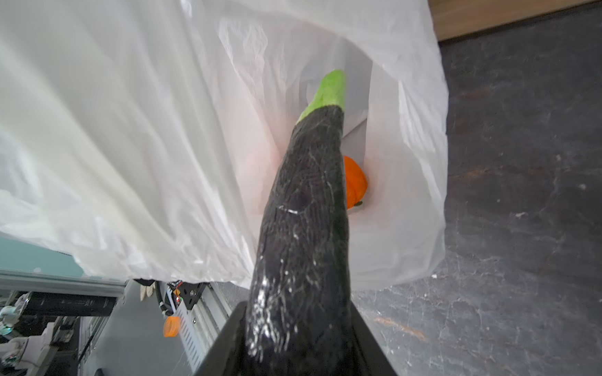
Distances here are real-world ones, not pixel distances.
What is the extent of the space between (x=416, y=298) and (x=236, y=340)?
0.242 meters

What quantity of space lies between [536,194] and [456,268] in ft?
0.314

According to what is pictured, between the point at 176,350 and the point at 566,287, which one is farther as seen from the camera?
the point at 176,350

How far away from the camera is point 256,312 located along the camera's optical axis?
0.214 feet

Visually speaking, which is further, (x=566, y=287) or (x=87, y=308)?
(x=87, y=308)

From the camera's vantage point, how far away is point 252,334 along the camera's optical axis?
6.4 cm

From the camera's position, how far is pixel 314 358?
0.058m

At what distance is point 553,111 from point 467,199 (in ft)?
0.364

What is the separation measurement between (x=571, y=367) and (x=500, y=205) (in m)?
0.123

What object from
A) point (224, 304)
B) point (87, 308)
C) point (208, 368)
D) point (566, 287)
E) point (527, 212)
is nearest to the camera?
point (208, 368)

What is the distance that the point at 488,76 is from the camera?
0.283 m

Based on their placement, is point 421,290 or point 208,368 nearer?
point 208,368

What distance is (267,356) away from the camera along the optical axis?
6.0 centimetres

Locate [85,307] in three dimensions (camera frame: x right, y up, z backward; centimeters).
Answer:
(-66.9, -34.9, -70.8)

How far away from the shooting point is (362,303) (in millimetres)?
281

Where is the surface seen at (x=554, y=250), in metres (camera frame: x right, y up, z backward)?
(0.215, -0.050, -0.201)

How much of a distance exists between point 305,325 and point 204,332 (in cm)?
47.0

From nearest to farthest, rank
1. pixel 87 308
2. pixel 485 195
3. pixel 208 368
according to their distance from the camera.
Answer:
pixel 208 368 < pixel 485 195 < pixel 87 308

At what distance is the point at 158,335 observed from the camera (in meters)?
0.522

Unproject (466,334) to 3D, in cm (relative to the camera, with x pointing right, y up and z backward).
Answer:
(15.2, -12.6, -21.6)

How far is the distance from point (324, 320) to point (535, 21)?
0.398m

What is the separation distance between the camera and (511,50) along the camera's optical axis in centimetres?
27.7

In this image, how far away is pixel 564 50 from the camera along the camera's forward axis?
0.245 metres
